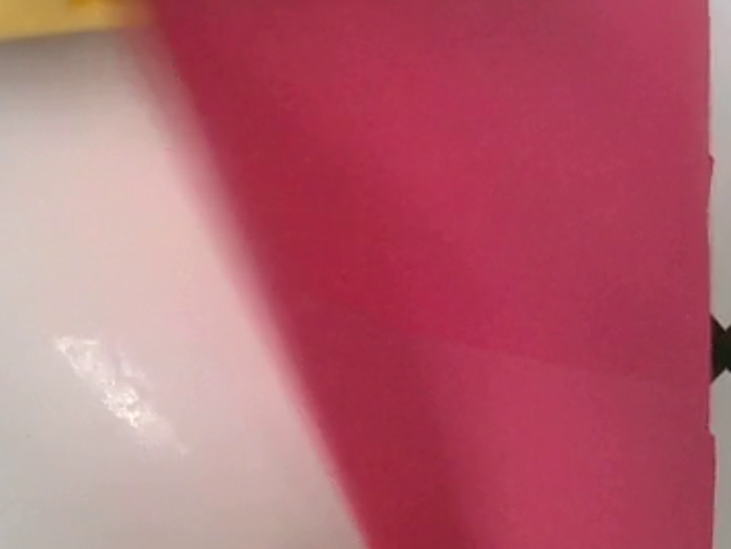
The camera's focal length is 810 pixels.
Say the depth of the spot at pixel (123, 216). I'd estimate 4.2 in.
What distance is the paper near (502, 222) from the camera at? It's about 4.4 in away.
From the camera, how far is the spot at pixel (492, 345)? Somewhere near 4.2 in.
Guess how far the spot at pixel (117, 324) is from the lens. Estimated at 4.0 in.
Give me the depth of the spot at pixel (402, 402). About 4.1 in.
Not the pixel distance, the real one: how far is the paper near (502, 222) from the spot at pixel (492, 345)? I get 0.7 in.
